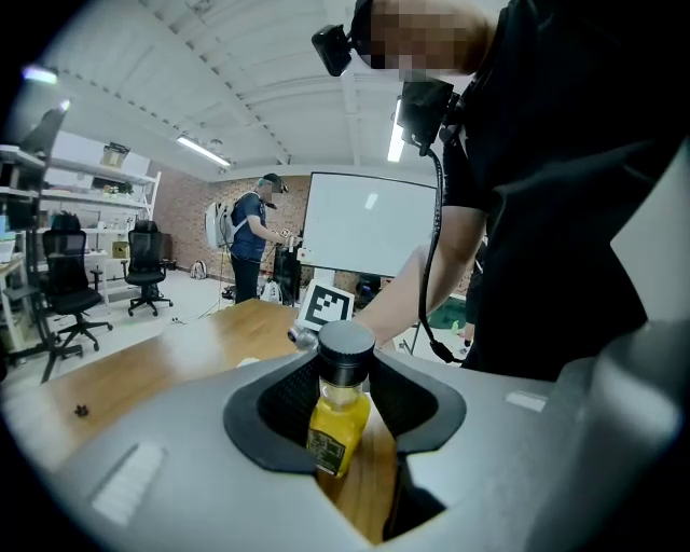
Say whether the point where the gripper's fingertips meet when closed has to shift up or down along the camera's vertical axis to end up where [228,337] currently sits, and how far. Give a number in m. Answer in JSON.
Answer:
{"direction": "down", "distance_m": 0.118}

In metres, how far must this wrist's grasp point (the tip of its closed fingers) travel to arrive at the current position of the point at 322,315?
0.088

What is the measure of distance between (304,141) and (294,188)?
0.948 meters

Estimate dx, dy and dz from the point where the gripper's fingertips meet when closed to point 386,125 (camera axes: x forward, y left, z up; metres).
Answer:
(1.769, -0.611, 2.231)

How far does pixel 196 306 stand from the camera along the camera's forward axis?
1.835m

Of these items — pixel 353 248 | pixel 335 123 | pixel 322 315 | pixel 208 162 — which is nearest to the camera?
pixel 322 315

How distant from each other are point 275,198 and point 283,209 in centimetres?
32.6

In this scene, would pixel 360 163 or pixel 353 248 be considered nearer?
pixel 353 248

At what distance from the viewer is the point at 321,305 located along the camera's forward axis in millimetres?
198

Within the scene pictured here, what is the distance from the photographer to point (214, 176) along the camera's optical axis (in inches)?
125.68

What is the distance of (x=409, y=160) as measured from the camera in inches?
103.47

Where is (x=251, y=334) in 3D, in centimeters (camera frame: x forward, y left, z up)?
(39.9, 25.6, -17.2)

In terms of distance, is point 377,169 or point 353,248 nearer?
point 353,248

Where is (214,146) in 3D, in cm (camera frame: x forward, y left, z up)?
(234.3, 275.4, 267.8)

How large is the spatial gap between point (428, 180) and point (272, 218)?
331.4 centimetres

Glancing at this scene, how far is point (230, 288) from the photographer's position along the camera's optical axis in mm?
2675

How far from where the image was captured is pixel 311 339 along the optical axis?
18.7 centimetres

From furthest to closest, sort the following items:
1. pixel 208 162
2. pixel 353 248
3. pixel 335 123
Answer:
pixel 208 162
pixel 335 123
pixel 353 248

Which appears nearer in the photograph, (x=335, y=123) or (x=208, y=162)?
(x=335, y=123)

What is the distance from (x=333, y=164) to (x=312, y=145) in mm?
593

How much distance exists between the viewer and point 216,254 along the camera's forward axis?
3.370 metres

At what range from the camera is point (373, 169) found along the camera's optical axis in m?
2.922

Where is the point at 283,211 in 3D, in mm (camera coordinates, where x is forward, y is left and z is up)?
(3151, 1279, 1267)

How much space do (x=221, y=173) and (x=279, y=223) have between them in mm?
2489

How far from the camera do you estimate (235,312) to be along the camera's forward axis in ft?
1.667

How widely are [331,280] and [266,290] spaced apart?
1067mm

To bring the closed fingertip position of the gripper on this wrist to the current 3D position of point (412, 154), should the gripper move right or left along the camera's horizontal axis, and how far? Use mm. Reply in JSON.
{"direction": "right", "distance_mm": 1221}
